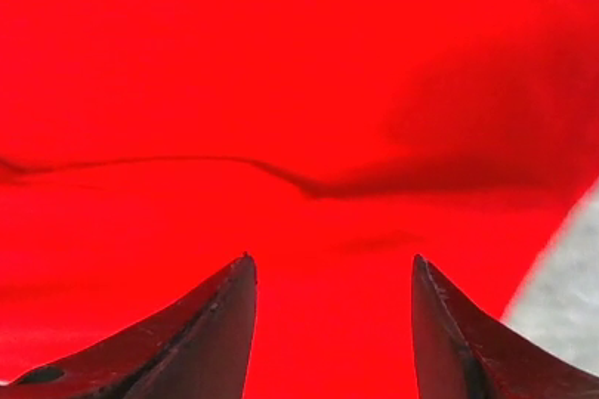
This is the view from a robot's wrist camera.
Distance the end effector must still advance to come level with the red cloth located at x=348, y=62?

roughly 6.7 cm

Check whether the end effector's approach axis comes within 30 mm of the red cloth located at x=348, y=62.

yes

